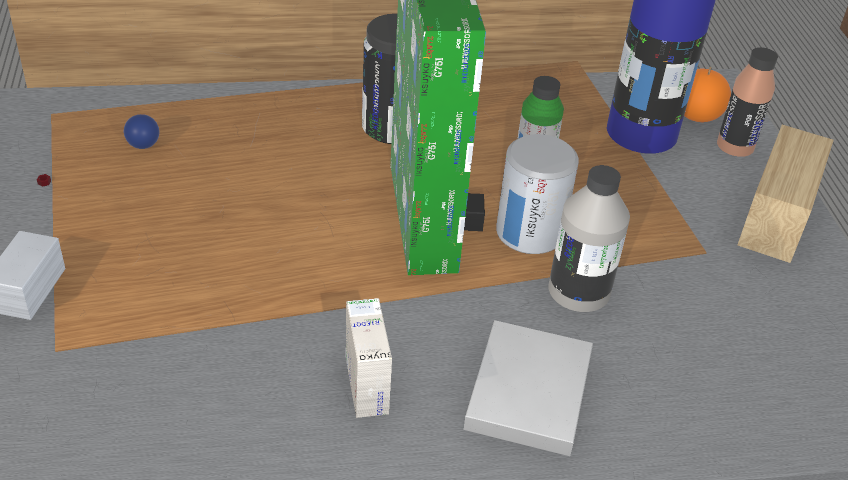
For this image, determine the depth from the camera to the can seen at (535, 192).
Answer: 1062 mm
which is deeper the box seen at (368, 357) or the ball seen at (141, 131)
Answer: The ball
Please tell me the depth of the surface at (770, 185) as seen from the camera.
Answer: 1116 mm
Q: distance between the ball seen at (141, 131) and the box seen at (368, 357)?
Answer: 455 mm
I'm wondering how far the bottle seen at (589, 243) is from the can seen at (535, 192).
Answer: 91 mm
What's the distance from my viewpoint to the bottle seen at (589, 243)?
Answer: 1002 mm
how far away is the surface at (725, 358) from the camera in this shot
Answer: 1030 mm
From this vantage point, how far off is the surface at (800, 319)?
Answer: 1076 mm
